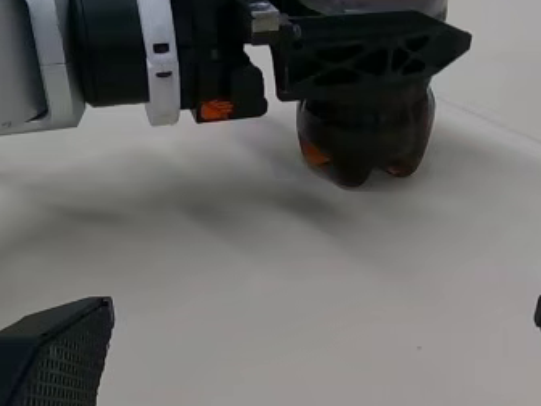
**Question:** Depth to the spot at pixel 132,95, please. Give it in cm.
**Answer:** 24

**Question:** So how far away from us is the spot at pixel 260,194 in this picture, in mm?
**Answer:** 290

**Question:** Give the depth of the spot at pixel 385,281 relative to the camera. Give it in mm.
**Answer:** 240

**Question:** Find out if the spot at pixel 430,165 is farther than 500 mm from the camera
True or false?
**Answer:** false

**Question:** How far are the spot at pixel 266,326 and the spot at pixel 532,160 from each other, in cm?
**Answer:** 16

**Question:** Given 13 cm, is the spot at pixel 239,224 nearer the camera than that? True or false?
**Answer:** false

